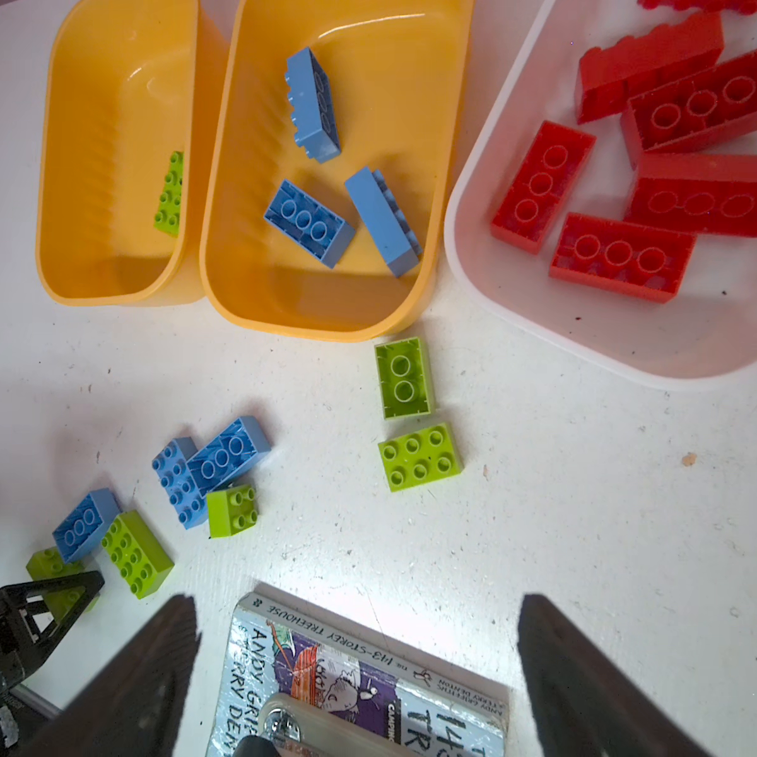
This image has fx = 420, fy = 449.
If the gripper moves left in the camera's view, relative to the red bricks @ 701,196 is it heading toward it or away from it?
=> away from it
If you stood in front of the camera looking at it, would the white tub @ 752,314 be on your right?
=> no
